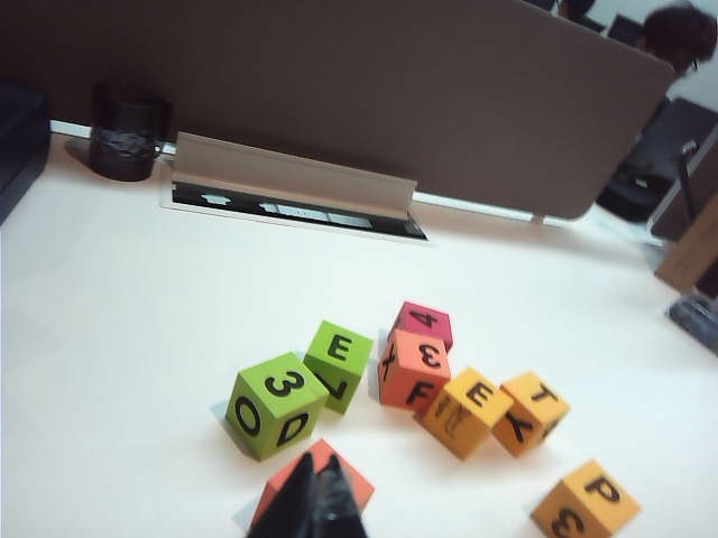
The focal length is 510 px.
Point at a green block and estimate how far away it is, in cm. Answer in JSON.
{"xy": [277, 398], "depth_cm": 36.3}
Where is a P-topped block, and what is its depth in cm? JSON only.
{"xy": [469, 406], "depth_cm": 42.7}
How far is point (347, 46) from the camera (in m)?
0.698
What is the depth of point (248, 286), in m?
0.542
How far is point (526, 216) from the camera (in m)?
1.039
